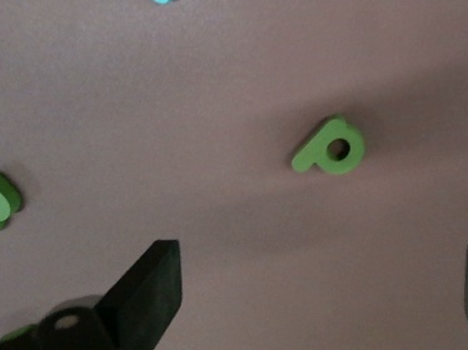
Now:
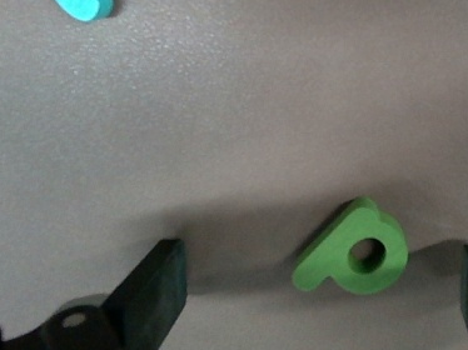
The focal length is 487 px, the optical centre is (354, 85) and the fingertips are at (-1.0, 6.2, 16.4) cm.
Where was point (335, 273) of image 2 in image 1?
[319, 161]
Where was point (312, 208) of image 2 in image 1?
[304, 121]
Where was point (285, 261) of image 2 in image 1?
[287, 154]
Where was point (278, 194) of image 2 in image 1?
[282, 112]
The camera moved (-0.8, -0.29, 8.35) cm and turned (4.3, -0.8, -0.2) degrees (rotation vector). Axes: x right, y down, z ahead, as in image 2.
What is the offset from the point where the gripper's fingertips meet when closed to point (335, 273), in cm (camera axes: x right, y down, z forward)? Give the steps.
In image 1: (319, 161)
Lens distortion: small
Corrected for the turn = (319, 161) rotated by (-4.3, 0.8, 0.2) degrees = (325, 199)
Shift in y = 199 - 273 = -74 px
Pixels from centre = 199 - 85 = 114 px
Depth = (focal length * move down - pixels from centre * move ahead) / shift = (487 * (-0.29) - 114 * 8.35) / (-74) = (-141.23 - 951.9) / (-74) = -1093.13 / (-74) = 14.8 cm
Right of the camera = (x - centre x) * depth / focal length = (335 - 354) * 14.8 / 487 = -0.6 cm
Down from the camera = (y - centre y) * depth / focal length = (273 - 85) * 14.8 / 487 = 5.7 cm
From the fingertips = (right, down, depth) - fingertips = (-0.6, 5.7, 14.8) - (-1.0, 6.2, 16.4) = (0.4, -0.5, -1.6) cm
Between the fingers? yes
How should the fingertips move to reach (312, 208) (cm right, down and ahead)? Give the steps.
In image 1: (304, 121)
Lens distortion: small
Corrected for the turn = (304, 121) rotated by (-4.3, 0.8, 0.2) degrees = (310, 158)
Shift in y = 158 - 208 = -50 px
Pixels from centre = 158 - 85 = 73 px
Depth = (focal length * move down - pixels from centre * move ahead) / shift = (487 * (-0.29) - 73 * 8.35) / (-50) = (-141.23 - 609.55) / (-50) = -750.78 / (-50) = 15.0 cm
Right of the camera = (x - centre x) * depth / focal length = (312 - 354) * 15.0 / 487 = -1.3 cm
Down from the camera = (y - centre y) * depth / focal length = (208 - 85) * 15.0 / 487 = 3.8 cm
From the fingertips = (right, down, depth) - fingertips = (-1.3, 3.8, 15.0) - (-1.0, 6.2, 16.4) = (-0.3, -2.4, -1.4) cm
Between the fingers? no
